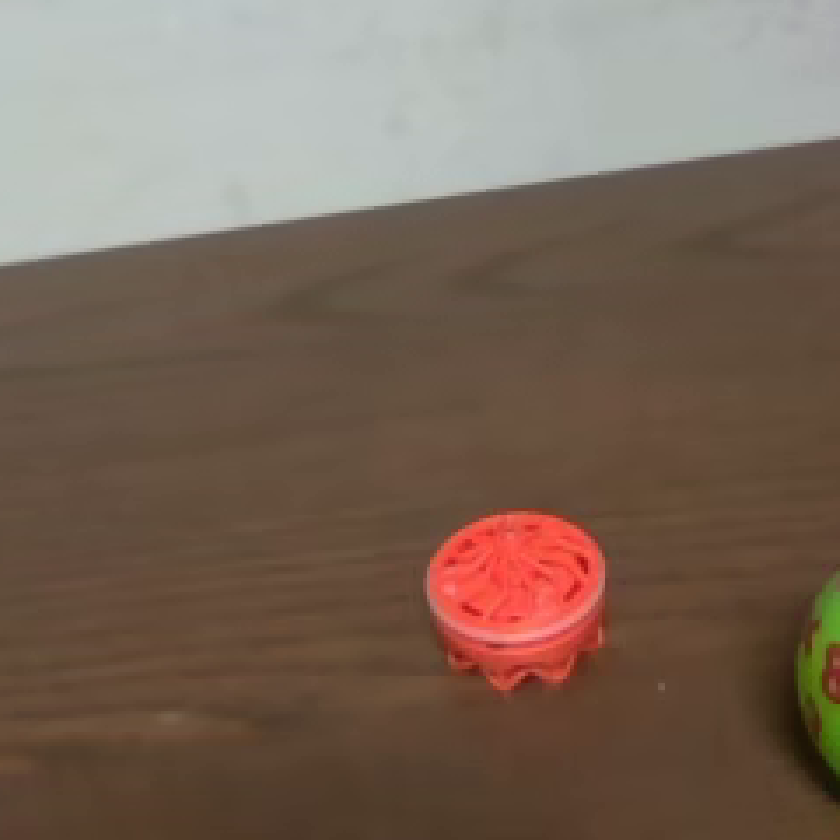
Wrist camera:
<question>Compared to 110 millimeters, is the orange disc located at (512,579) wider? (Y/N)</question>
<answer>N</answer>
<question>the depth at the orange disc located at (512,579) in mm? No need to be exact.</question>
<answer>321</answer>
